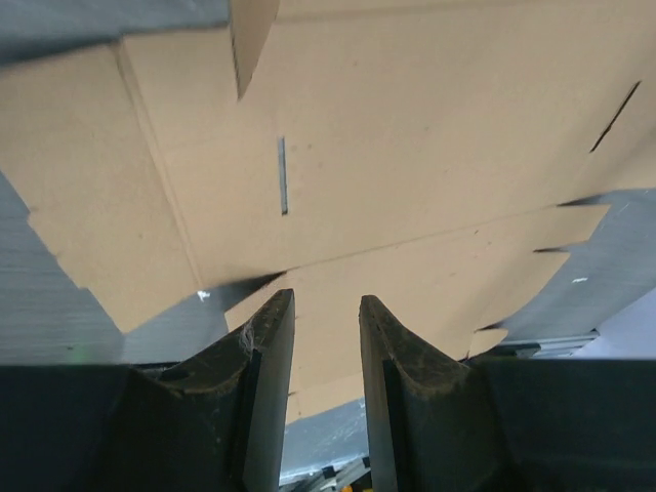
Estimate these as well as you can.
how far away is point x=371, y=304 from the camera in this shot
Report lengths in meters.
Somewhere near 0.123 m.
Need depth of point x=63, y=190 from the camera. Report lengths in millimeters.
That's 200 mm.
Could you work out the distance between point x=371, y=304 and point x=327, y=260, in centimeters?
That's roughly 19.7 cm.
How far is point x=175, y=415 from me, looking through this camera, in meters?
That's 0.043 m.
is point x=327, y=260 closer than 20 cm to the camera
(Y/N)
N.
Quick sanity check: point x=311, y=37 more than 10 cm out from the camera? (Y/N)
Y.
